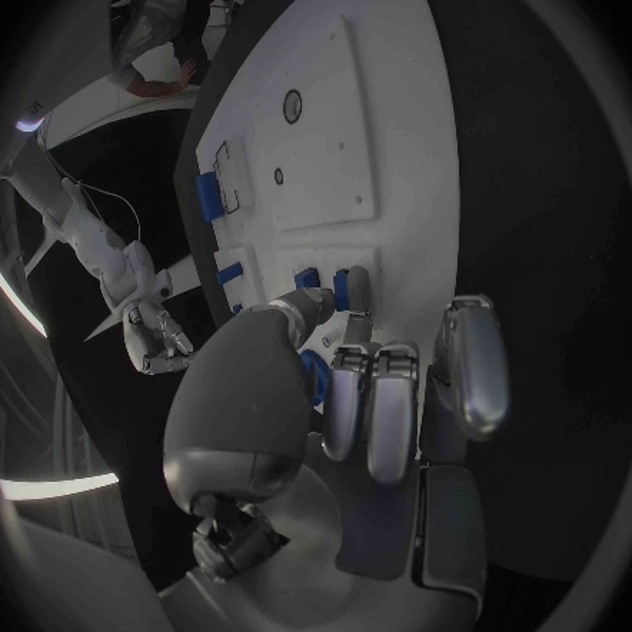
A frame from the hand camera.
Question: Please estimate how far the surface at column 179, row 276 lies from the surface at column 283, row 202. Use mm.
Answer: Approx. 1485 millimetres.

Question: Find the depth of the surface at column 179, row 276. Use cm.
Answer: Approx. 124.5 centimetres.

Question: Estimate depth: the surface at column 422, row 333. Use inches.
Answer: Approx. 4.8 inches.

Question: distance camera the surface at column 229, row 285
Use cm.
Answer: Approx. 32.7 centimetres.

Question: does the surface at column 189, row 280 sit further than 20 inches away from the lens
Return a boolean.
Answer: True

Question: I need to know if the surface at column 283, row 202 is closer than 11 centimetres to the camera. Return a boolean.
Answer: False

